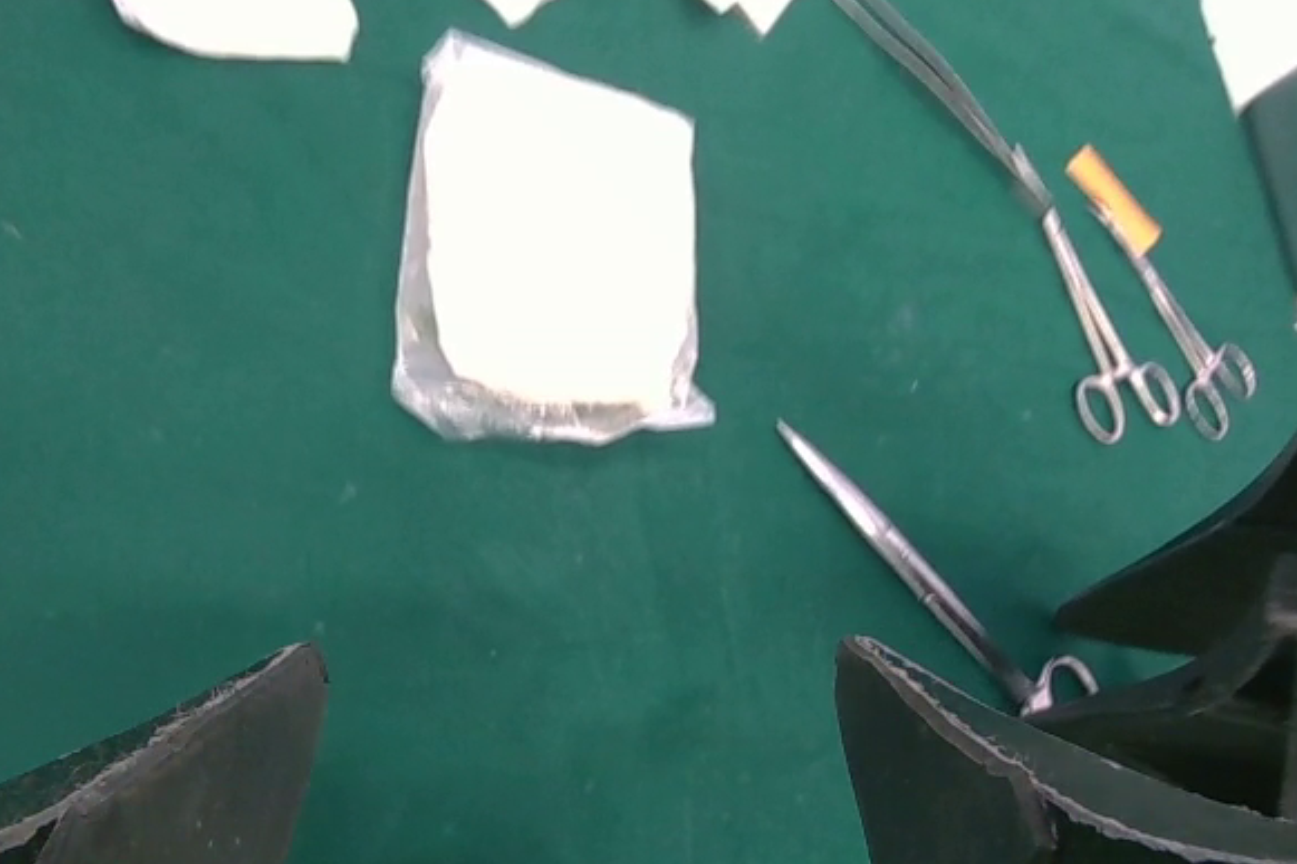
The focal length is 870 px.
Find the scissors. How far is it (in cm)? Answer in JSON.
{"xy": [1032, 697], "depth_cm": 29.7}
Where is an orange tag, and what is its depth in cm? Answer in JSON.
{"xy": [1088, 168], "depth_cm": 41.9}
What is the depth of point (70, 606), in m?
0.183
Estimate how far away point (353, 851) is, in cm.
19.3
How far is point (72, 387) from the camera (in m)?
0.195
